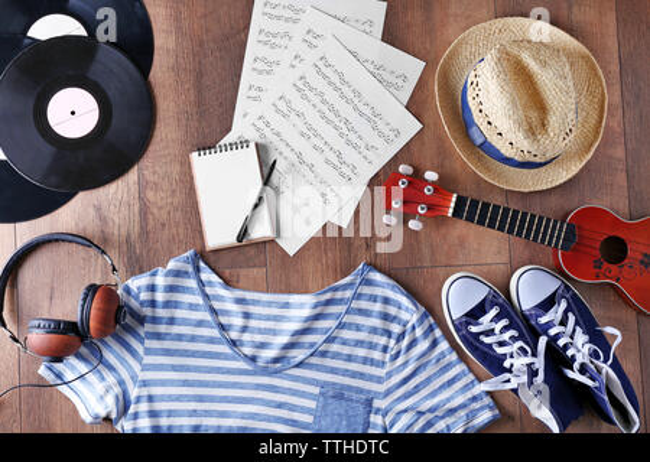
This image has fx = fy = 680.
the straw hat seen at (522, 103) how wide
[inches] About 9.8 in
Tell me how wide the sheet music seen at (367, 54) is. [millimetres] About 243 mm
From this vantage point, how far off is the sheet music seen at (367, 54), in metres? About 1.048 m
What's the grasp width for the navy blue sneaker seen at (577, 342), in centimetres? About 8.9 cm
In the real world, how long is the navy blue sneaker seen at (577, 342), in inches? About 12.0 in
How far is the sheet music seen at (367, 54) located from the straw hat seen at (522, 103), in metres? About 0.270 m
